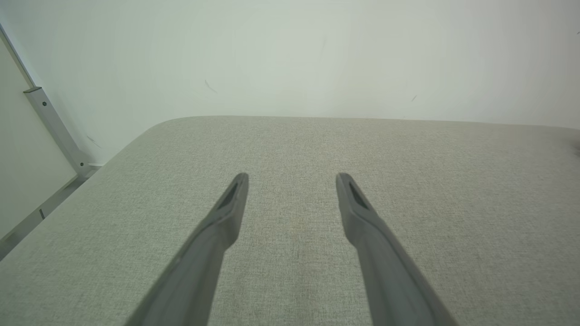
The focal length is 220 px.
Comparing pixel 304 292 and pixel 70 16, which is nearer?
pixel 304 292

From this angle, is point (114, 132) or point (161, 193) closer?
point (161, 193)

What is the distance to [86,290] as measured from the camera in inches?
7.22

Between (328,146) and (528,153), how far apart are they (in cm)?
32.5

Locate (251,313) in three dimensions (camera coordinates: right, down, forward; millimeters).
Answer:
(-29, 124, 171)

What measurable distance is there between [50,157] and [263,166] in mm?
763

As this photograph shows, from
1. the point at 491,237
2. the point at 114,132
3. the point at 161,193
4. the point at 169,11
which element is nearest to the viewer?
the point at 491,237

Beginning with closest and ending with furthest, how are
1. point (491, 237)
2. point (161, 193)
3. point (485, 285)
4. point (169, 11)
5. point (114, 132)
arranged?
point (485, 285) < point (491, 237) < point (161, 193) < point (169, 11) < point (114, 132)

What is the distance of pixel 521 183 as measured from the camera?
0.268m

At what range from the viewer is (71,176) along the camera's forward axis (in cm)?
70.7

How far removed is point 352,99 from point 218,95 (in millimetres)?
371

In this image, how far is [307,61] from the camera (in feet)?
1.818

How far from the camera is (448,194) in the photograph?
0.253 metres

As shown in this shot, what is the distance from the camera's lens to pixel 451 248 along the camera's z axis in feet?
0.663

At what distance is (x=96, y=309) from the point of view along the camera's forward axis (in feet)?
0.566

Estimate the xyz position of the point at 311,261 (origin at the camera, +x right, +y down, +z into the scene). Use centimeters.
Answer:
(2.1, 9.5, 19.7)

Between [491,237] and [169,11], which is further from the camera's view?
[169,11]

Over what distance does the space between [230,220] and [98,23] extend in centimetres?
72.6

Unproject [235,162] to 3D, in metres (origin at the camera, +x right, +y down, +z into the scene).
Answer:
(-0.074, 0.009, 0.311)

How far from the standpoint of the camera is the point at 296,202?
0.247 meters

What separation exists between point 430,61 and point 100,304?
28.69 inches

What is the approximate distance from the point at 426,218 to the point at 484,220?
6.3 centimetres

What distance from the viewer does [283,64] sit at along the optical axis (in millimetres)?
560
